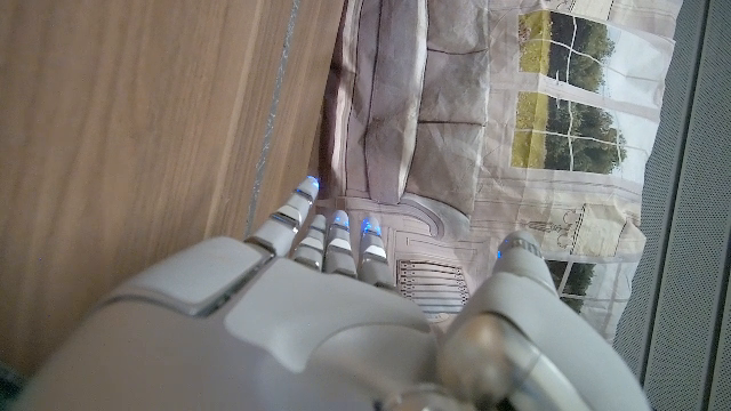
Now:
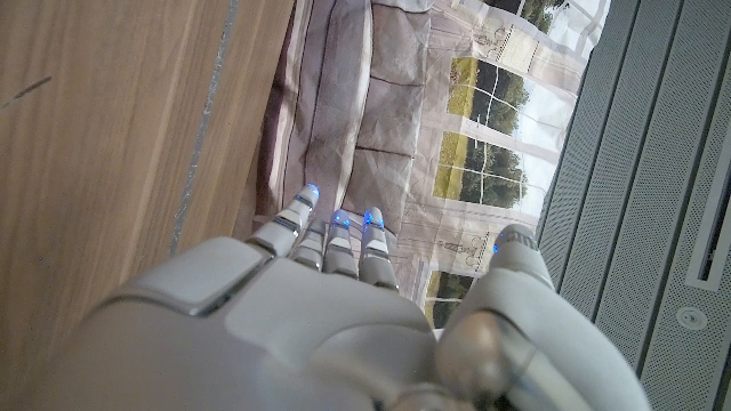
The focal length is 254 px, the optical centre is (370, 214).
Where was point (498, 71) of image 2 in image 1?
[575, 21]
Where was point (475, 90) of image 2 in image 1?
[551, 44]
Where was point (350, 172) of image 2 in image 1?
[413, 150]
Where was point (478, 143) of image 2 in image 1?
[560, 102]
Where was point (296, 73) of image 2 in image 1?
[352, 53]
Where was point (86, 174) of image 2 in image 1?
[185, 50]
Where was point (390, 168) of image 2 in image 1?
[458, 140]
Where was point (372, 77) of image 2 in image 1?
[430, 49]
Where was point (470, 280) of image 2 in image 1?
[563, 265]
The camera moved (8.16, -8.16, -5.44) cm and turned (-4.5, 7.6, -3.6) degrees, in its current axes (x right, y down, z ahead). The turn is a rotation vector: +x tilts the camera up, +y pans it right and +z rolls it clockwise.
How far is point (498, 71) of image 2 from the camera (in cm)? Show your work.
In image 1: (575, 21)
Lens distortion: small, but non-square pixels can throw off triangulation
Estimated depth ~ 65.5 cm
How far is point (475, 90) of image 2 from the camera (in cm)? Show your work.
In image 1: (551, 44)
Lens distortion: small, but non-square pixels can throw off triangulation
Estimated depth ~ 63.5 cm
